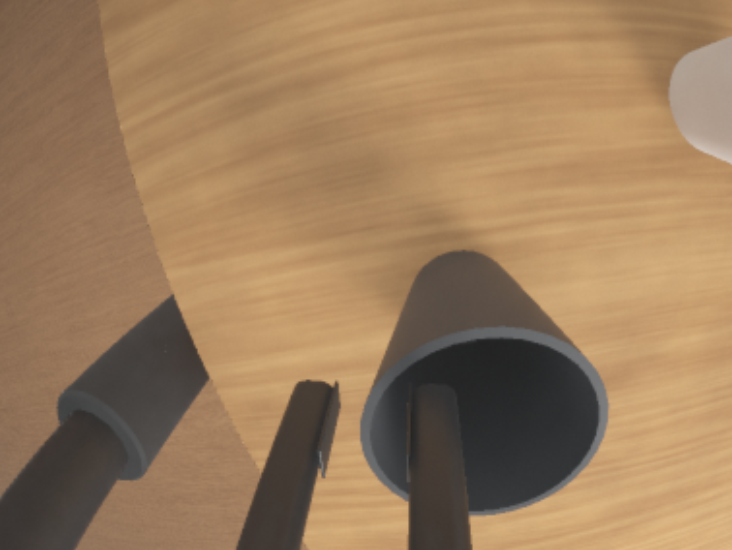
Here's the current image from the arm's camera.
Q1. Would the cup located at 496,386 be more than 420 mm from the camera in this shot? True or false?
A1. false

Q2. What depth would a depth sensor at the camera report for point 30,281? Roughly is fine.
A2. 1139 mm

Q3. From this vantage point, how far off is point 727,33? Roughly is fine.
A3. 131 mm

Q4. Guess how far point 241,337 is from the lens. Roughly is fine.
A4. 227 mm

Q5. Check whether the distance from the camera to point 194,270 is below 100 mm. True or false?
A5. false

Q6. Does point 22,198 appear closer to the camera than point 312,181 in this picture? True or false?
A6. false

